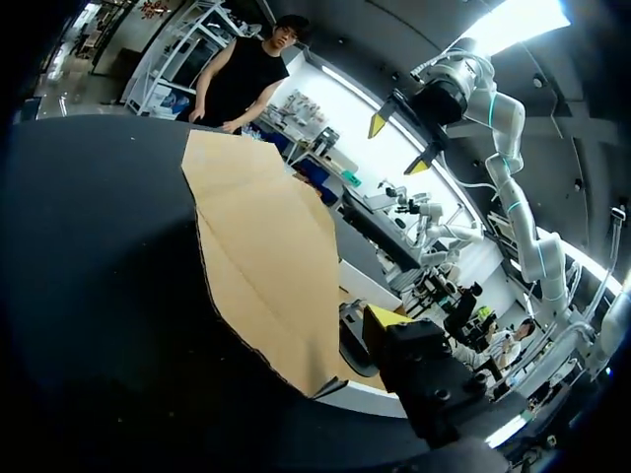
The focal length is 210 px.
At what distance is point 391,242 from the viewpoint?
4.454ft

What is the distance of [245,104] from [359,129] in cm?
393.1

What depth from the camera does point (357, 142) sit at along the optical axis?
14.608ft

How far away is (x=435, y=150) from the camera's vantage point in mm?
297

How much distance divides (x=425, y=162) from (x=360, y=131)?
470.6 cm

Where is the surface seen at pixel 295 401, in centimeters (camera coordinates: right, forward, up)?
(-1.6, 11.5, -12.6)

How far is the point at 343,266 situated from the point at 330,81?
5.266 m

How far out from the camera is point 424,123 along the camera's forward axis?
0.286 m

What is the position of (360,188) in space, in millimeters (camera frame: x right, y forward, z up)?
(1007, 4729, 999)

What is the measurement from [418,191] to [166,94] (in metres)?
5.405

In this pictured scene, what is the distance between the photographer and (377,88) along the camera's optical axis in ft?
12.187

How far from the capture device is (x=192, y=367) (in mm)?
91

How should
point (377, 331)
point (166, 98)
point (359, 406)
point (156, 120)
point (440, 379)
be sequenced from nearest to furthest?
point (440, 379)
point (377, 331)
point (359, 406)
point (156, 120)
point (166, 98)

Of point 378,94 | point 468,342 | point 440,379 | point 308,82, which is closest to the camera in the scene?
point 440,379

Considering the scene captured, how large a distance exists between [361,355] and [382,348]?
0.490 ft

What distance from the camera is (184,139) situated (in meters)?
0.335

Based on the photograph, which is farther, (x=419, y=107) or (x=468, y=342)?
(x=468, y=342)

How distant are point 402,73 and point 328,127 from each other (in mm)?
2107

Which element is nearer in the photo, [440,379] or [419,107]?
[440,379]

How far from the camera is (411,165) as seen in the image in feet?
0.991

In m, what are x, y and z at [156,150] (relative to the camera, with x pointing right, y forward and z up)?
(-0.248, 0.231, 0.125)

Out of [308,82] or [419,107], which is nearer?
[419,107]

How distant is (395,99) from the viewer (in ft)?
0.883
